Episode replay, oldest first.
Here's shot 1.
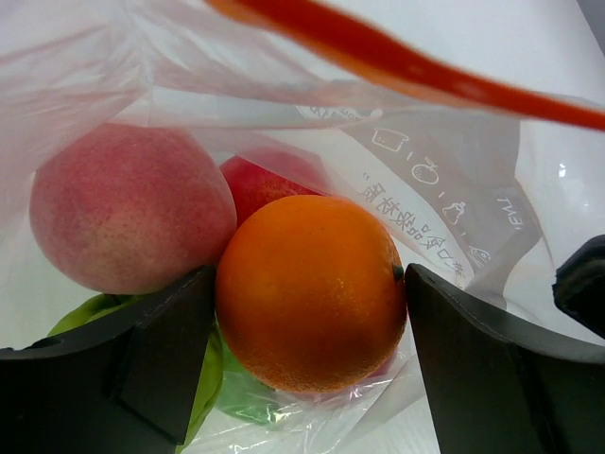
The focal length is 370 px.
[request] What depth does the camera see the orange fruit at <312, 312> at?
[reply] 11.6 cm
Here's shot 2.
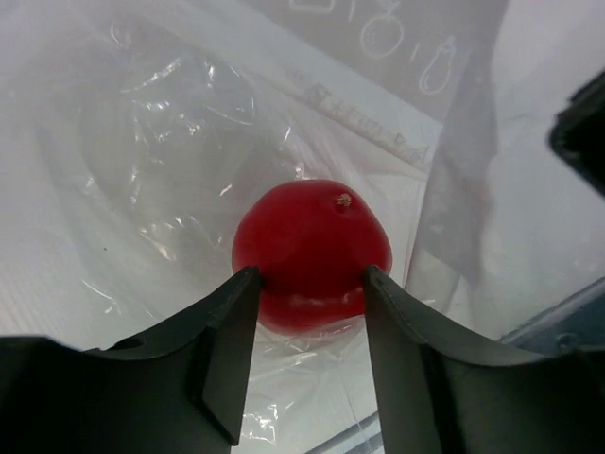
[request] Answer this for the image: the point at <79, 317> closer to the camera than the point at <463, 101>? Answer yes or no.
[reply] yes
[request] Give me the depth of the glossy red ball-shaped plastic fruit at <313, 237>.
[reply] 14.3 cm
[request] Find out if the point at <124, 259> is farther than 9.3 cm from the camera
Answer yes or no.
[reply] yes
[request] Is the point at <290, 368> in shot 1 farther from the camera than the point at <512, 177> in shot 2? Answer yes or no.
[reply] no
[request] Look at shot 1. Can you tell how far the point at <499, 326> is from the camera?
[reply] 8.5 cm
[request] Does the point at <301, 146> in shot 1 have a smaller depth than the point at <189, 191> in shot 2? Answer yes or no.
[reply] no
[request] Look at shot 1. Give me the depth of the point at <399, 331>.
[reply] 13.2 cm
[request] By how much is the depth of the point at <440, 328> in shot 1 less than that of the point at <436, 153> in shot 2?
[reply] 12.8 cm
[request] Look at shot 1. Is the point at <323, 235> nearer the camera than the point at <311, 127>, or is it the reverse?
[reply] the point at <323, 235>
